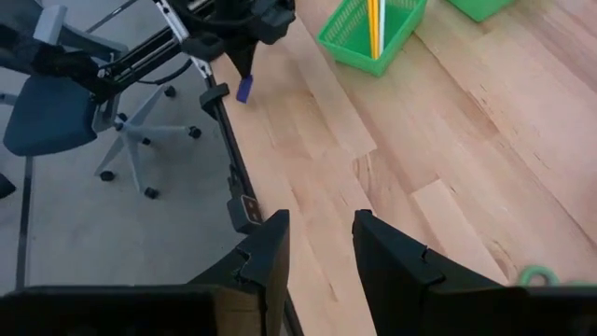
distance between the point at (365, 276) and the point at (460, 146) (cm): 36
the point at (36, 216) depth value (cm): 192
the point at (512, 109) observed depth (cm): 38
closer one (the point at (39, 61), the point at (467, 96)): point at (467, 96)
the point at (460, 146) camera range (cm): 39
